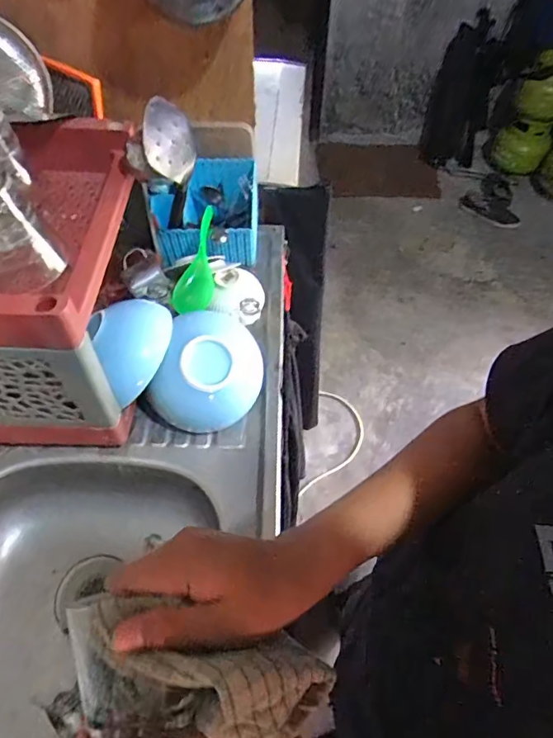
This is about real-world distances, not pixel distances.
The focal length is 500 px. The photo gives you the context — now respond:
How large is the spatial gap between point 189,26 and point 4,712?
886 millimetres

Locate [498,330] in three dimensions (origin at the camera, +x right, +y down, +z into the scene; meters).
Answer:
(0.886, -0.153, 1.976)

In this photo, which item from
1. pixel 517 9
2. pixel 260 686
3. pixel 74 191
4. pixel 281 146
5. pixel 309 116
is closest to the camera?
pixel 260 686

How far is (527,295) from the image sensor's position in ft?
6.847

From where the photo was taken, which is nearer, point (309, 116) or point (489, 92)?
point (489, 92)

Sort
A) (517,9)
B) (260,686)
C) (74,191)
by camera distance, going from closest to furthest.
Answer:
(260,686) < (74,191) < (517,9)

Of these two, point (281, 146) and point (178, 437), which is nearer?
point (178, 437)

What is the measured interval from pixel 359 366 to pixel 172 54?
4.211ft

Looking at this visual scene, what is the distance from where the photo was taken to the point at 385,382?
179.7 cm

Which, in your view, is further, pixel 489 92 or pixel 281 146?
pixel 489 92

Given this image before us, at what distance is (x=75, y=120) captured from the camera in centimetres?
64.2

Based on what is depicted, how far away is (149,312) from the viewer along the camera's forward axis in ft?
2.321

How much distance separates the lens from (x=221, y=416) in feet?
2.354

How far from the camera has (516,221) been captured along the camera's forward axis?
2.355 m

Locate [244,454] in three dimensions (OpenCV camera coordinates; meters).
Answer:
(-0.046, 0.123, 0.712)

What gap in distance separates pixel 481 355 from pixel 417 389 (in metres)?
0.322

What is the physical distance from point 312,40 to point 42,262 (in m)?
2.045

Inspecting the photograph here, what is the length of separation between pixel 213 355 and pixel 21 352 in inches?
9.27

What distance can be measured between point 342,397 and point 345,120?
1655 millimetres

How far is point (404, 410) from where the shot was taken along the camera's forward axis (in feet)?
5.687

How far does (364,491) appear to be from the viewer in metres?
0.385

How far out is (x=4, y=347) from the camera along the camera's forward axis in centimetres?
51.2

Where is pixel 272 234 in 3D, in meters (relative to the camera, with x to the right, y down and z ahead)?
(-0.007, -0.258, 0.950)
